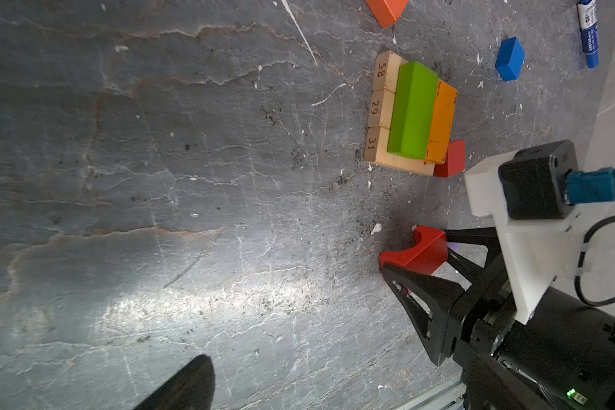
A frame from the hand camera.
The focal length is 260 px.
(1) Which half of the frame is the better place to drop a tool that must not touch the green bar at (408, 132), left or right?
A: left
B: right
Solution: A
(2) Which way should the gripper move sideways to bump into the orange bar at (442, 122), left or right, from the camera's view?
A: right
B: left
Solution: A
